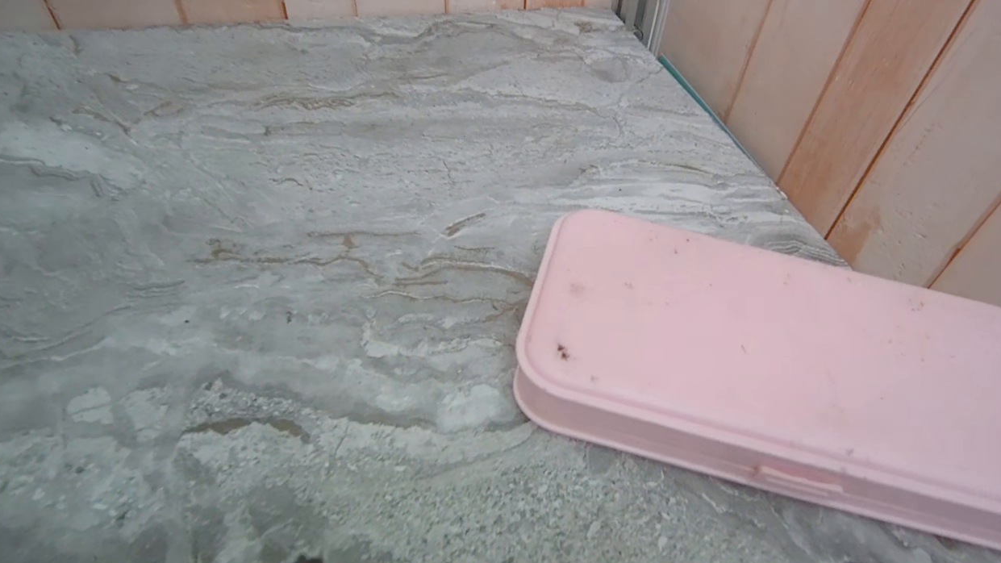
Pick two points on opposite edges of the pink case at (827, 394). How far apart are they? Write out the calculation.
Real size ~ 9.2 cm
Edges: (802, 499), (858, 273)
Apparent size = sqrt((858 - 802)**2 + (499 - 273)**2) = 233 px
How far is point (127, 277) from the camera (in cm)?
21.7
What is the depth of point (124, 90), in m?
0.298
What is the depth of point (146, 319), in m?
0.206
